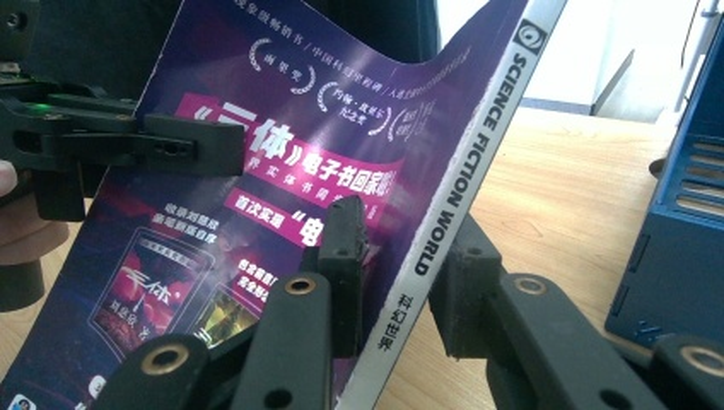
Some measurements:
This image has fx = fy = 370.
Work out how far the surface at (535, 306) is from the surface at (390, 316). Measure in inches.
1.0
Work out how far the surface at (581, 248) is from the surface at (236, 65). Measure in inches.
10.0
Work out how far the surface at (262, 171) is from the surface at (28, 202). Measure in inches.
4.2
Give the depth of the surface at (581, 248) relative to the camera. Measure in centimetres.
26.5
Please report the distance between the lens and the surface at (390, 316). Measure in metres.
0.073
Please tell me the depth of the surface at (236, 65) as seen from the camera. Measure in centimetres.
16.9
